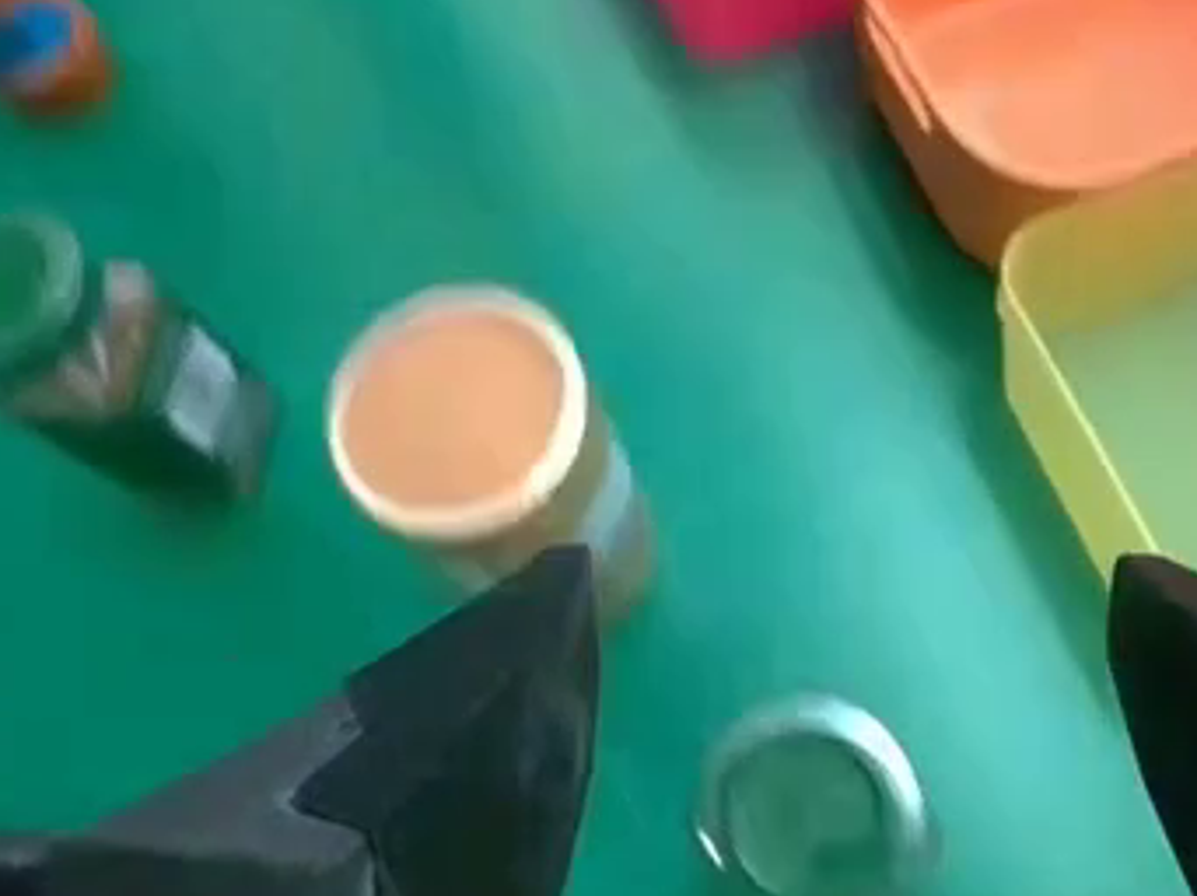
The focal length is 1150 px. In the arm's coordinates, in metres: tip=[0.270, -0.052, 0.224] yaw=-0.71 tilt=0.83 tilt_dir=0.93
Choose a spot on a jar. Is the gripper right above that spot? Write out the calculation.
Jar: at (813, 796)
Where the gripper would land: (857, 788)
Offset right in the image ≈ -0.009 m
Offset up in the image ≈ -0.001 m
Image right, in the arm's axes = (cos(yaw), sin(yaw)) = (cos(-0.71), sin(-0.71)) = (0.758, -0.652)
Image up, in the arm's axes = (-sin(yaw), cos(yaw)) = (0.652, 0.758)
Move = offset right × image right + offset up × image up = -0.009 × (0.758, -0.652) + (-0.001) × (0.652, 0.758) = (-0.007, 0.005) m
New position = tip + move = (0.270, -0.052) + (-0.007, 0.005) = (0.263, -0.047) m
Distance to move = √((-0.007)² + 0.005²) = 0.009 m
Lined up (within 0.02 m)? 0.009 < 0.02, so yes
